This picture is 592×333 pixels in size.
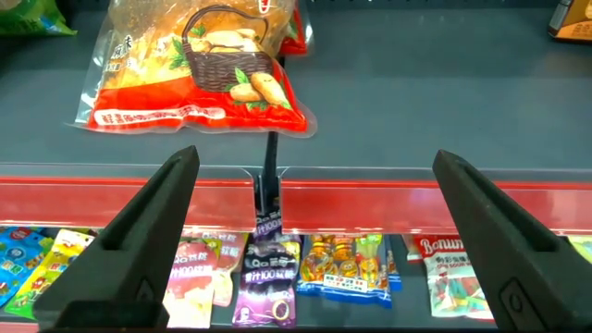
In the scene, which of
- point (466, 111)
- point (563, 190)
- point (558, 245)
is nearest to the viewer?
point (558, 245)

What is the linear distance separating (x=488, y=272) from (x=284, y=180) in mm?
144

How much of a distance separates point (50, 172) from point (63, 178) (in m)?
0.01

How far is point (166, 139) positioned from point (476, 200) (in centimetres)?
22.3

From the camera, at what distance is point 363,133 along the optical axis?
247 mm

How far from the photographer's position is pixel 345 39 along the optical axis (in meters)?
0.35

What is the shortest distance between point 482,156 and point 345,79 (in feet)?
0.46

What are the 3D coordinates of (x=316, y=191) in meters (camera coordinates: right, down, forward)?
(0.015, 0.015, 0.215)

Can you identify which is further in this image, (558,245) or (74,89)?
(74,89)

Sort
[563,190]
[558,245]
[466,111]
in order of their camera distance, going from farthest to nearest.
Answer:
[466,111] > [563,190] > [558,245]

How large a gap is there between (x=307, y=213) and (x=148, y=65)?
0.17 meters

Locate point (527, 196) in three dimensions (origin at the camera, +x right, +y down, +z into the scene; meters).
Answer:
(0.164, 0.018, 0.210)

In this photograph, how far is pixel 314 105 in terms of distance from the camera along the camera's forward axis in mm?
273

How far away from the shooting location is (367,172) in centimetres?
21.7

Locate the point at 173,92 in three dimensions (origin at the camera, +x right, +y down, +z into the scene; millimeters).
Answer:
(-96, -62, 238)

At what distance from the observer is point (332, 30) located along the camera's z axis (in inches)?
14.24

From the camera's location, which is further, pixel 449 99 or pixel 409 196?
pixel 449 99

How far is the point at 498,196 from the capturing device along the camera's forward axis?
96mm

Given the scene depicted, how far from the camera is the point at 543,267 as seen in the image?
0.236ft

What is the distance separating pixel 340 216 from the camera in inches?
8.76

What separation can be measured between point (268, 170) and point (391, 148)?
9.7cm

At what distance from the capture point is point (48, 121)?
264 millimetres

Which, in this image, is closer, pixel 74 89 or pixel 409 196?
pixel 409 196
